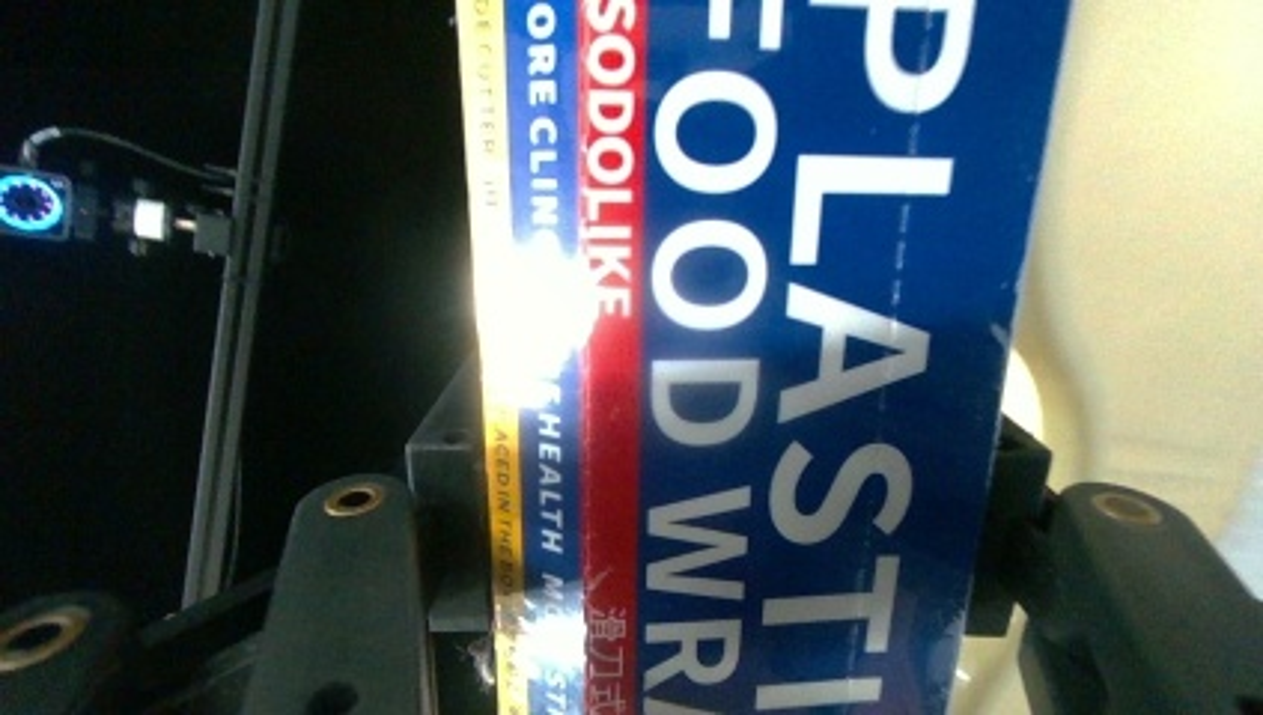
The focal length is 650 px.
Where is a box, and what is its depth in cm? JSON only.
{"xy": [752, 165], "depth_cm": 6.1}
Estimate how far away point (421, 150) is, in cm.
80.8
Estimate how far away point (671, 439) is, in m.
0.068
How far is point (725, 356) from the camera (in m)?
0.066
